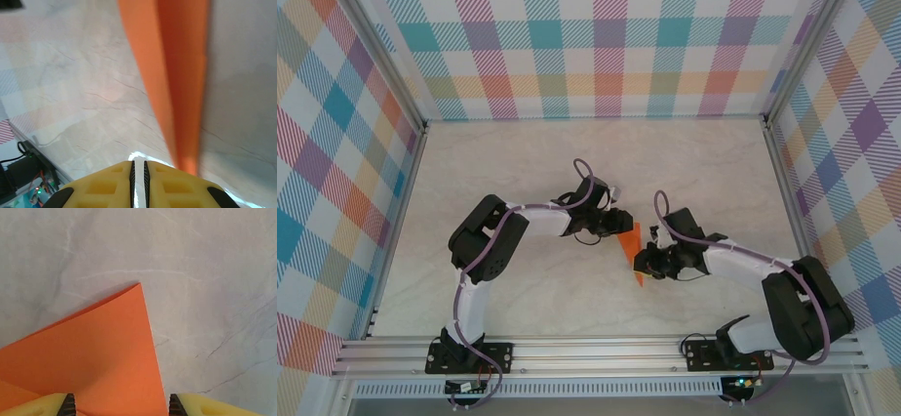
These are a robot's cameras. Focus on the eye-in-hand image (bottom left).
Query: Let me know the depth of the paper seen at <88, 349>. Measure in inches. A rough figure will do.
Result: 4 inches
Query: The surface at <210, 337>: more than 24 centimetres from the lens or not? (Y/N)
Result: N
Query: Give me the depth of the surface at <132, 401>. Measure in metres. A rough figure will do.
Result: 0.12 metres
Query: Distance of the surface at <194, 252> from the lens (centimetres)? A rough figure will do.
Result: 14 centimetres
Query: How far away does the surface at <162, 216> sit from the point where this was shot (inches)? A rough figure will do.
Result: 5 inches
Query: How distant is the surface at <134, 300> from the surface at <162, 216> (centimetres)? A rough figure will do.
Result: 3 centimetres
